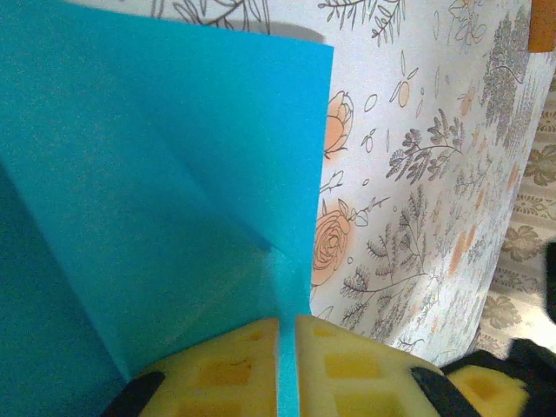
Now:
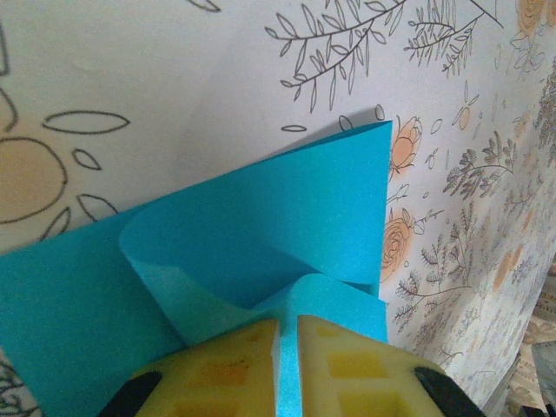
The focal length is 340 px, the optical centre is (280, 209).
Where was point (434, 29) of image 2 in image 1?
out of view
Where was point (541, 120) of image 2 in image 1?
[486, 97]
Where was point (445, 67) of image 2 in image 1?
[375, 32]
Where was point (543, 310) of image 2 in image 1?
[499, 284]
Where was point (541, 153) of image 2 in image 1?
[488, 131]
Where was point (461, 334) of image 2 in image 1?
[420, 321]
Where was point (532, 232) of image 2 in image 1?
[484, 211]
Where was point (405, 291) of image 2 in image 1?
[352, 290]
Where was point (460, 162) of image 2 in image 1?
[404, 144]
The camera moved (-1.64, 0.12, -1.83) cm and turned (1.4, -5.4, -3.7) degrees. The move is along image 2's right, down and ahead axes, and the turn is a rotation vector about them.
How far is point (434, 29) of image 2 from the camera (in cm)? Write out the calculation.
Same point in image 1: out of view, so can't triangulate
Depth by eye ≈ 10.5 cm
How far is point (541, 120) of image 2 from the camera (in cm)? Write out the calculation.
Same point in image 1: (486, 97)
Lens distortion: small
Corrected for the turn = (486, 97) rotated by (-1.4, 5.4, 3.7) degrees = (538, 114)
Disparity in y = 114 - 120 = -6 px, too small to triangulate
Depth by eye ≈ 23.2 cm
